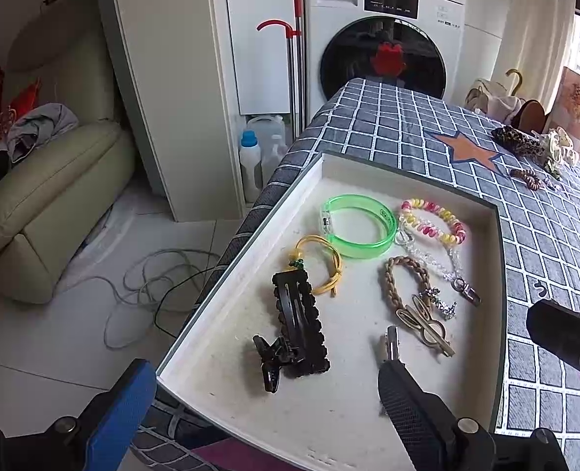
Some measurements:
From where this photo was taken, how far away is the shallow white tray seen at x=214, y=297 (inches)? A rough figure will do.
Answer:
Close to 8 inches.
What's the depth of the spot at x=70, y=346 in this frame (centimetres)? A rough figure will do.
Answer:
It's 74 centimetres away.
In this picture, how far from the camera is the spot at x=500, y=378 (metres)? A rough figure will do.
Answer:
About 0.15 metres.
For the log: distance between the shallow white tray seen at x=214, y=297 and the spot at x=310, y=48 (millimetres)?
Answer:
That's roughly 1035 millimetres.
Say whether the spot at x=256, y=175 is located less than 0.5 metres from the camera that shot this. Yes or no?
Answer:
no
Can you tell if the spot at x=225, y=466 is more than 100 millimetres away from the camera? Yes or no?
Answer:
yes
